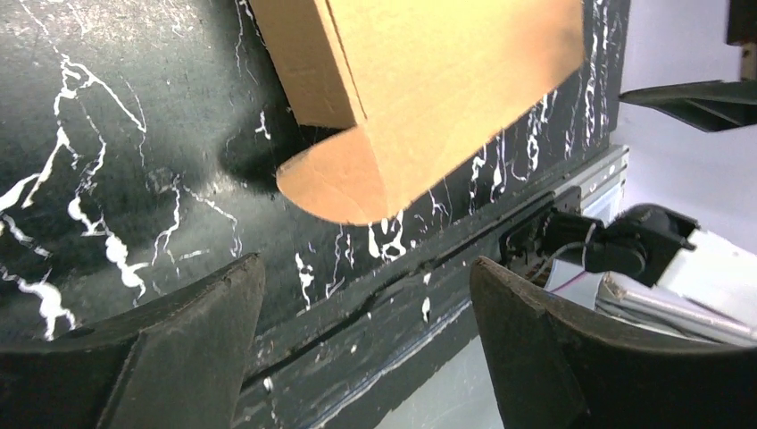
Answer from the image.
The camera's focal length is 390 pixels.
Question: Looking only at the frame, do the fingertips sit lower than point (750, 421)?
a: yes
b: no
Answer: b

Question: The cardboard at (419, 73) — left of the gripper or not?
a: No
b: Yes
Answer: a

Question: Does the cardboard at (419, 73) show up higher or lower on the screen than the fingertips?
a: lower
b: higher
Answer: b

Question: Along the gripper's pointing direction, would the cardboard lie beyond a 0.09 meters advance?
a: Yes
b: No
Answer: a

